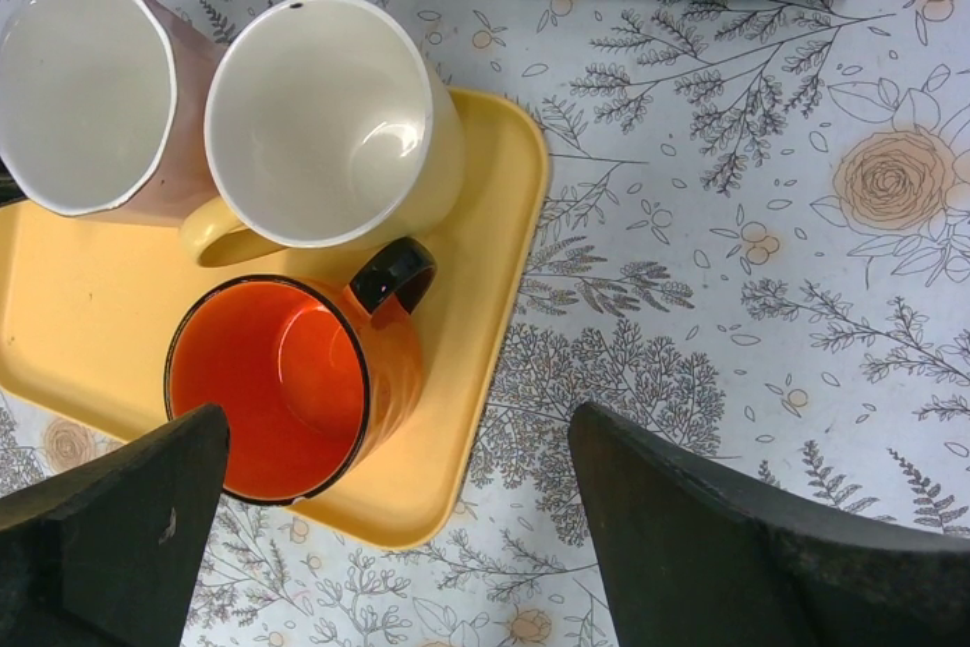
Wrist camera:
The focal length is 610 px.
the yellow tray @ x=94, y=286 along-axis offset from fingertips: 16.8 cm
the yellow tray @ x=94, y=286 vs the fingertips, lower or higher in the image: higher
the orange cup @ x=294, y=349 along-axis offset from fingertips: 11.2 cm
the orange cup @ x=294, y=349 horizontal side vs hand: left
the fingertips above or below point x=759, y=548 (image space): above
